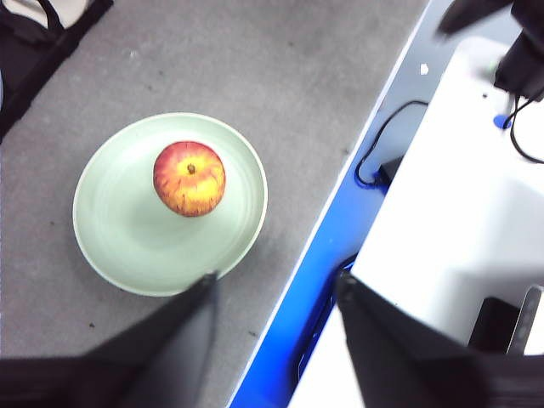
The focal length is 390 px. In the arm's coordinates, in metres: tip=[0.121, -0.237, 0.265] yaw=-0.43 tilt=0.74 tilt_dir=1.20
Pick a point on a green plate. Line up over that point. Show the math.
Green plate: at (151, 251)
Going straight down, the gripper lands at: (295, 331)
Error right in the image ≈ -0.148 m
Error up in the image ≈ 0.082 m
Image right, in the arm's axes = (cos(yaw), sin(yaw)) = (cos(-0.43), sin(-0.43)) = (0.909, -0.417)
Image up, in the arm's axes = (-sin(yaw), cos(yaw)) = (0.417, 0.909)
Move = error right * image right + error up * image up = -0.148 * (0.909, -0.417) + 0.082 * (0.417, 0.909) = (-0.100, 0.136) m
Target = tip + move = (0.121, -0.237) + (-0.100, 0.136) = (0.021, -0.101) m
Distance to move = sqrt((-0.100)^2 + 0.136^2) = 0.169 m
Lined up to begin with (within 0.02 m)? 0.169 >= 0.02, so no
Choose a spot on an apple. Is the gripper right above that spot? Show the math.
Apple: at (189, 178)
Going straight down, the gripper lands at: (295, 331)
Error right in the image ≈ -0.093 m
Error up in the image ≈ 0.131 m
Image right, in the arm's axes = (cos(yaw), sin(yaw)) = (cos(-0.43), sin(-0.43)) = (0.909, -0.417)
Image up, in the arm's axes = (-sin(yaw), cos(yaw)) = (0.417, 0.909)
Move = error right * image right + error up * image up = -0.093 * (0.909, -0.417) + 0.131 * (0.417, 0.909) = (-0.030, 0.158) m
Target = tip + move = (0.121, -0.237) + (-0.030, 0.158) = (0.091, -0.079) m
Distance to move = sqrt((-0.030)^2 + 0.158^2) = 0.161 m
Lined up (within 0.02 m)? 0.161 >= 0.02, so no
